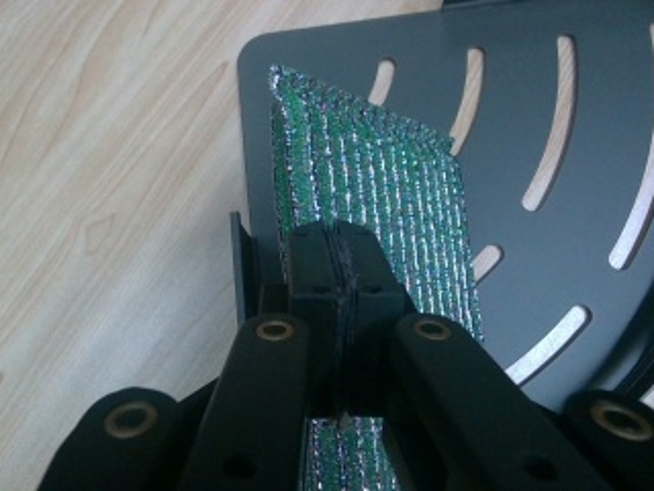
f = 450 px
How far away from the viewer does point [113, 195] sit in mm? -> About 201 mm
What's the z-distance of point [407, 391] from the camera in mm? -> About 70 mm
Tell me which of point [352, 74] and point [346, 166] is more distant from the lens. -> Point [352, 74]
